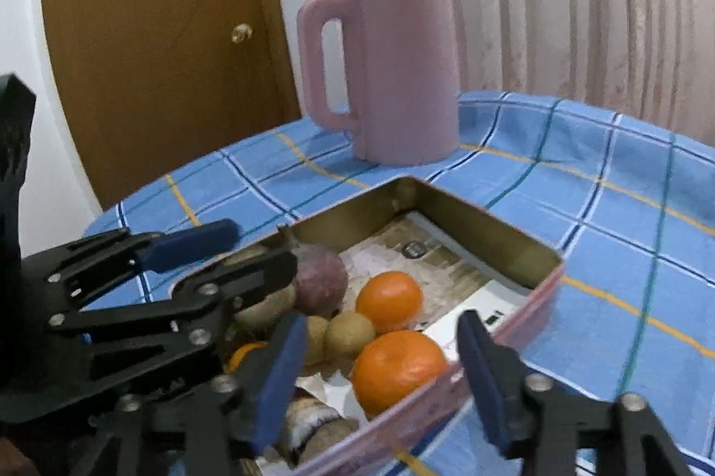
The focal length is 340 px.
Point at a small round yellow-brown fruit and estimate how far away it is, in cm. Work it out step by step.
Location: (350, 332)
Edges: (324, 336), (375, 333)
Span in pixels = √((375 − 324)² + (336 − 333)²) = 51 px
True span ≈ 2.7 cm
Distance = focal length × true span / span in pixels = 340 × 2.7 / 51 = 18.0 cm
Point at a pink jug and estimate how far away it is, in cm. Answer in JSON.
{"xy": [399, 35], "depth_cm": 30.8}
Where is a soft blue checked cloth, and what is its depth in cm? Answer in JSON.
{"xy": [648, 274], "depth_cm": 19.7}
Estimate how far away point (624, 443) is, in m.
0.049
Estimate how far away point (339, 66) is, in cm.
88.7
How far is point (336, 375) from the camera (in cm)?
17.9
